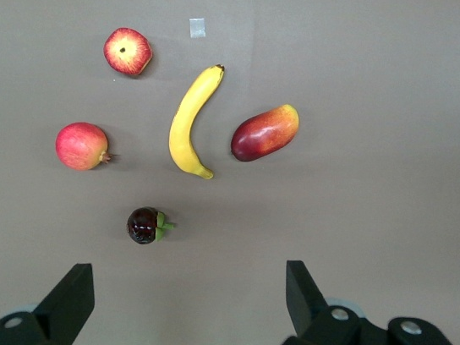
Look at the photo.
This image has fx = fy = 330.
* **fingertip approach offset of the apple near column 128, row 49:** 33 centimeters.
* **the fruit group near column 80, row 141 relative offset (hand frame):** 19 centimeters to the left, 4 centimeters up, 34 centimeters forward.
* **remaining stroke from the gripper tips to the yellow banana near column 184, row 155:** 38 centimeters.
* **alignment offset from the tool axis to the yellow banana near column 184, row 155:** 4 centimeters to the left, 1 centimeter up.
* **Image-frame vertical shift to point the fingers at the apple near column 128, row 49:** Up.
